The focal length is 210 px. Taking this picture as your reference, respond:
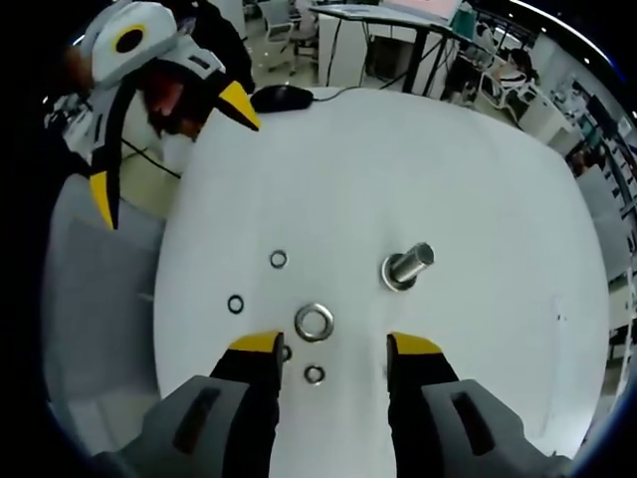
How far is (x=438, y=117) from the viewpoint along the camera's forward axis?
30.0cm

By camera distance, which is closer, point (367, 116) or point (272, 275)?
point (272, 275)

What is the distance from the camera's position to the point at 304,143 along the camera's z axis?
0.850ft

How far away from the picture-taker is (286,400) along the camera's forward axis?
0.492 ft

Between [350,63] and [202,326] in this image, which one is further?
[350,63]

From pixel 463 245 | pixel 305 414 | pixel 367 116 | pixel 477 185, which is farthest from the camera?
pixel 367 116

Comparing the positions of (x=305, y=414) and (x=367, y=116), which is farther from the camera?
(x=367, y=116)

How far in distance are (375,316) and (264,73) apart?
2.68 meters

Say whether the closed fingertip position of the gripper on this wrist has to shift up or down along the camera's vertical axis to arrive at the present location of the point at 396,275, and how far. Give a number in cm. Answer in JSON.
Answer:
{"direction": "up", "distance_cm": 3.5}

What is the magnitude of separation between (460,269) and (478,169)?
0.18 metres

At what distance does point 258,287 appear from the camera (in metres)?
0.19

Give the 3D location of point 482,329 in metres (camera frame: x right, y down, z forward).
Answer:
(0.171, 0.094, 0.171)

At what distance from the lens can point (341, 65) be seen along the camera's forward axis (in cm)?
125.9

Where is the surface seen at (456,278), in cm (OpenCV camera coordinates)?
(14.0, 3.7, 19.4)

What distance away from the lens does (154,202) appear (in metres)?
0.93

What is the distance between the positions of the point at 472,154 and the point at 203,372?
0.47 meters

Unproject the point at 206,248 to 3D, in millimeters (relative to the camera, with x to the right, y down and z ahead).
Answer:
(-130, 5, 204)

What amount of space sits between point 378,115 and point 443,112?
155 millimetres

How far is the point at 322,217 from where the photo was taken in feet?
0.71

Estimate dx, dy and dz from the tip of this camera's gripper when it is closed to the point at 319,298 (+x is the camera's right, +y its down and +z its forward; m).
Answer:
(-0.009, -0.012, 0.062)

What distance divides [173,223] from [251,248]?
121mm

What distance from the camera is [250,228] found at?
212mm

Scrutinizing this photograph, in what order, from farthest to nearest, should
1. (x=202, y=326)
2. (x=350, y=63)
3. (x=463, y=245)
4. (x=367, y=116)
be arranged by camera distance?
(x=350, y=63) → (x=367, y=116) → (x=463, y=245) → (x=202, y=326)

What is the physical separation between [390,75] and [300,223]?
2150mm

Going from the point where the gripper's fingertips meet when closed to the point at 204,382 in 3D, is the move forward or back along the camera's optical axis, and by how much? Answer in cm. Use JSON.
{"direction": "back", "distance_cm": 6.9}

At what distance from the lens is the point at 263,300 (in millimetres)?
185

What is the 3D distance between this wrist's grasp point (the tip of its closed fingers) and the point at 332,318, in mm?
55
